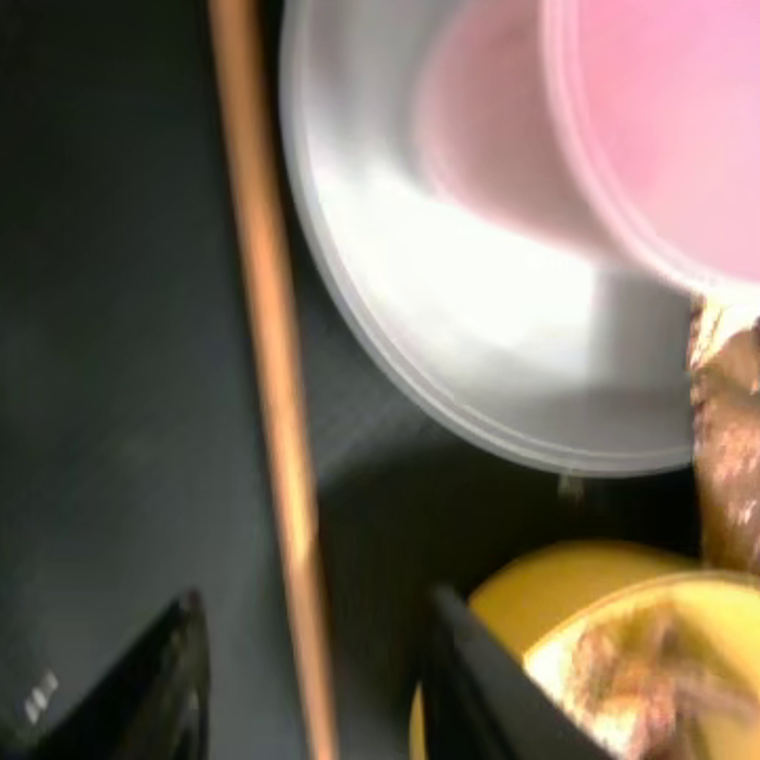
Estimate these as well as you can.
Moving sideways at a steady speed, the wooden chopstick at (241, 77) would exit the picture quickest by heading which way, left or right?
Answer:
left
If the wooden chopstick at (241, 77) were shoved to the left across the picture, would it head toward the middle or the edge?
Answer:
the edge
